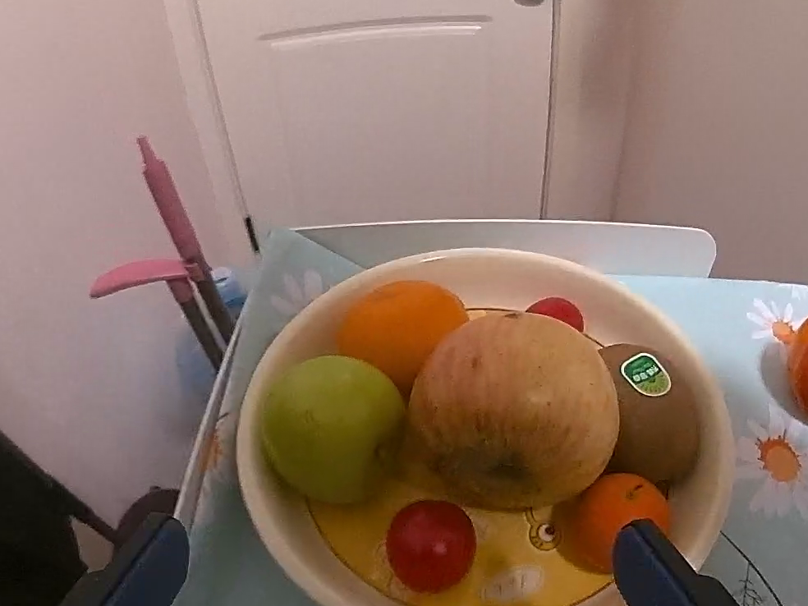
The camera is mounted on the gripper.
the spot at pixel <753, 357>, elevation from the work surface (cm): 0.0
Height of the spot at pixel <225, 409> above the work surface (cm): 3.6
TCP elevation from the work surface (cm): 6.5
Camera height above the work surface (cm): 18.7
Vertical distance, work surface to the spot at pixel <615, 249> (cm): 1.9
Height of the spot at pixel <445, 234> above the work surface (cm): 2.8
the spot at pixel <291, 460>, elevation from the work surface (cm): 4.1
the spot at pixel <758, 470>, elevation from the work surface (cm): 0.0
